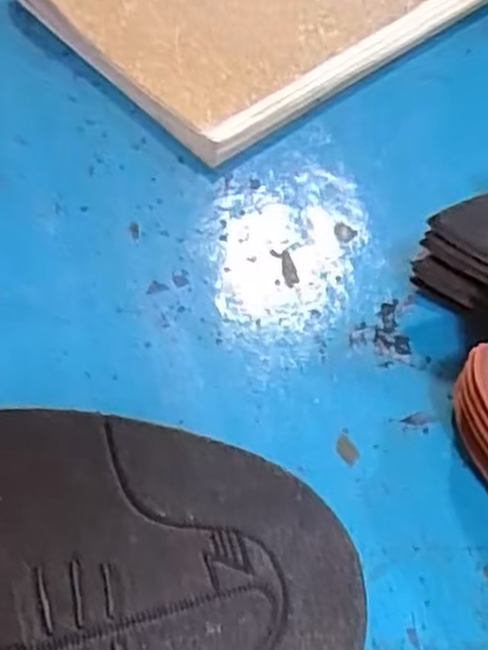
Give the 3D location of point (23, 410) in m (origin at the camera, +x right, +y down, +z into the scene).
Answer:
(-0.088, 0.035, 0.311)

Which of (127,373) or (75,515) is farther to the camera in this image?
(127,373)

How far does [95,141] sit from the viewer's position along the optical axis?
0.422 m

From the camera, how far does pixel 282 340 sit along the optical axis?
0.349 m

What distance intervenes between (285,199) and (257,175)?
21 millimetres

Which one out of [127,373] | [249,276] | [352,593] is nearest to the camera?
[352,593]

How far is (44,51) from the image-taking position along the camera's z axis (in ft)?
1.563

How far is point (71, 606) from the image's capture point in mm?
271

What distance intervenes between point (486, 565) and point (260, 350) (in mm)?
130

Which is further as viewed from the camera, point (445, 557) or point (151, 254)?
point (151, 254)

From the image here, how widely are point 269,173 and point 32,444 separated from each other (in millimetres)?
186

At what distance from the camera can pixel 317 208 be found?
0.391 m

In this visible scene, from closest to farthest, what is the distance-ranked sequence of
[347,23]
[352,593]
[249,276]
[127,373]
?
[352,593], [127,373], [249,276], [347,23]

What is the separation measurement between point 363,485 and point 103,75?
0.903 feet

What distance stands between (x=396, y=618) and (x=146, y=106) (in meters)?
0.292

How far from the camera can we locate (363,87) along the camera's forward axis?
1.473 ft

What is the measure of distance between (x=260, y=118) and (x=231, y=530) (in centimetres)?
22.3

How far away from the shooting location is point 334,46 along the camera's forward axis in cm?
47.1

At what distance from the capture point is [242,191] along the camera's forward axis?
15.76 inches

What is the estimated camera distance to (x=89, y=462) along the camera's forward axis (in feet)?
0.989

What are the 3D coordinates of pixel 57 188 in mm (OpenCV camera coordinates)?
(-93, -67, 404)

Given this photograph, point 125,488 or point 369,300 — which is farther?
point 369,300

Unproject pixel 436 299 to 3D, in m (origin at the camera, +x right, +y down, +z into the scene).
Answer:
(0.087, -0.011, 0.356)
